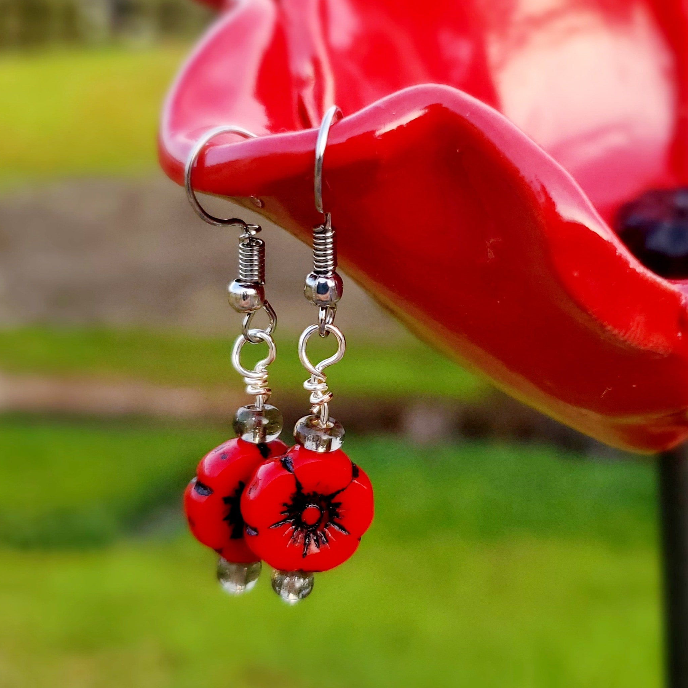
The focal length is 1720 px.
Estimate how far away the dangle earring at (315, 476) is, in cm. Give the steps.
Opposite edges: (328, 111), (324, 571)
Real size ≈ 3.8 cm
Size in the image = √((328 − 324)² + (571 − 111)²) = 460 px
Depth = focal length × real size / size in the image = 1720 × 3.8 / 460 = 14.2 cm
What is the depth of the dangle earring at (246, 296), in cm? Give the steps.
Opposite edges: (234, 125), (234, 593)
Real size ≈ 4.0 cm
Size in the image = 593 − 125 = 468 px
Depth = focal length × real size / size in the image = 1720 × 4.0 / 468 = 14.7 cm
